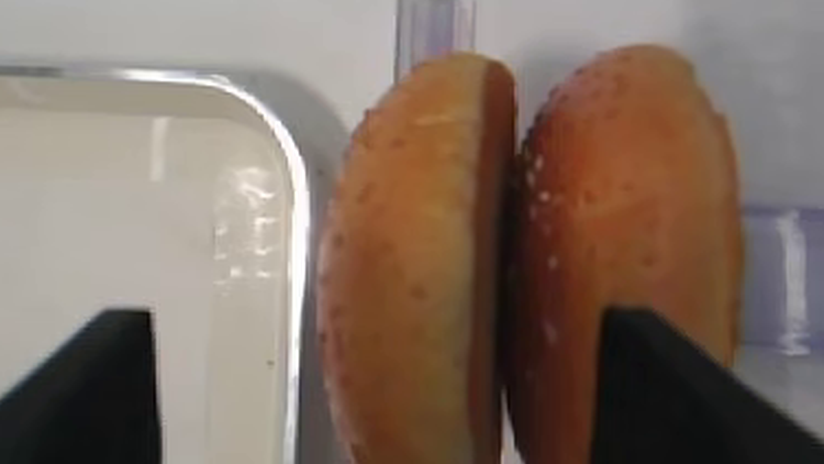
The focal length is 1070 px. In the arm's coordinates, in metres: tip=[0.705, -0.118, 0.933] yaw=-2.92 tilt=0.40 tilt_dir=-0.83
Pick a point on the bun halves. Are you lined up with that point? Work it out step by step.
Bun halves: pixel (537, 304)
Where the gripper would land: (421, 323)
Gap right in the picture ≈ 0.015 m
Gap up in the picture ≈ -0.001 m
Picture right, in the arm's axes = (cos(yaw), sin(yaw)) = (cos(-2.92), sin(-2.92)) = (-0.976, -0.220)
Picture up, in the arm's axes = (-sin(yaw), cos(yaw)) = (0.220, -0.976)
Move = gap right × picture right + gap up × picture up = 0.015 × (-0.976, -0.220) + (-0.001) × (0.220, -0.976) = (-0.015, -0.002) m
Target = tip + move = (0.705, -0.118) + (-0.015, -0.002) = (0.690, -0.120) m
Length of the move = √((-0.015)² + (-0.002)²) = 0.015 m
Lined up (within 0.02 m)? 0.015 < 0.02, so yes
